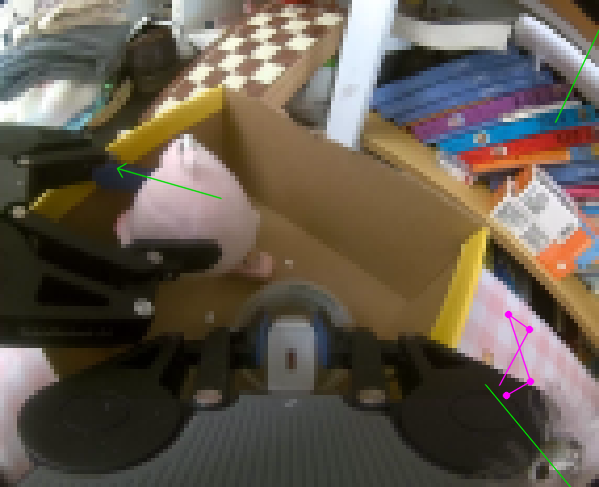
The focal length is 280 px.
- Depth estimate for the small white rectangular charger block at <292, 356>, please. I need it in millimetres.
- 114 mm
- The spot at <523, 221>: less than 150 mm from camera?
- No
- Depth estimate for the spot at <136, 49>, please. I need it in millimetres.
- 265 mm
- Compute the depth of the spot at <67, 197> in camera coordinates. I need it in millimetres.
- 141 mm
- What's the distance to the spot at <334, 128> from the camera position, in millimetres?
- 316 mm
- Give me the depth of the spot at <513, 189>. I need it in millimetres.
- 248 mm
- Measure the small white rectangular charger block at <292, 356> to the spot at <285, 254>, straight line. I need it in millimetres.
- 155 mm
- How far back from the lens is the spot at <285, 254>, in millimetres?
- 263 mm
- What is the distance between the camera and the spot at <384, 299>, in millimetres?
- 246 mm
